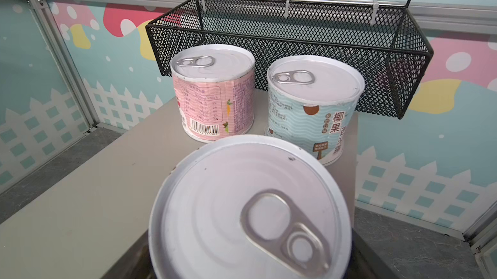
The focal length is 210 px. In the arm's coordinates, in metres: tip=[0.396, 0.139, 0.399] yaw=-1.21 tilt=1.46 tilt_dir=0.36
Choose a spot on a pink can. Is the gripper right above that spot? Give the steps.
Pink can: at (212, 70)
Where the gripper would land: (248, 236)
Gap right in the picture: about -0.031 m
Gap up in the picture: about 0.122 m
Picture right, in the arm's axes = (cos(yaw), sin(yaw)) = (cos(-1.21), sin(-1.21)) = (0.353, -0.936)
Picture up, in the arm's axes = (-sin(yaw), cos(yaw)) = (0.936, 0.353)
Move = gap right * picture right + gap up * picture up = -0.031 * (0.353, -0.936) + 0.122 * (0.936, 0.353) = (0.103, 0.072) m
Goal = tip + move = (0.396, 0.139) + (0.103, 0.072) = (0.499, 0.211) m
Distance to move = sqrt(0.103^2 + 0.072^2) = 0.126 m
Lined up (within 0.02 m)? 0.126 >= 0.02, so no
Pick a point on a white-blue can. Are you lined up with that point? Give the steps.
White-blue can: at (316, 87)
Where the gripper would land: (248, 236)
Gap right in the picture: about 0.051 m
Gap up in the picture: about 0.093 m
Picture right, in the arm's axes = (cos(yaw), sin(yaw)) = (cos(-1.21), sin(-1.21)) = (0.353, -0.936)
Picture up, in the arm's axes = (-sin(yaw), cos(yaw)) = (0.936, 0.353)
Move = gap right * picture right + gap up * picture up = 0.051 * (0.353, -0.936) + 0.093 * (0.936, 0.353) = (0.105, -0.015) m
Goal = tip + move = (0.396, 0.139) + (0.105, -0.015) = (0.501, 0.124) m
Distance to move = sqrt(0.105^2 + (-0.015)^2) = 0.106 m
Lined up (within 0.02 m)? 0.106 >= 0.02, so no
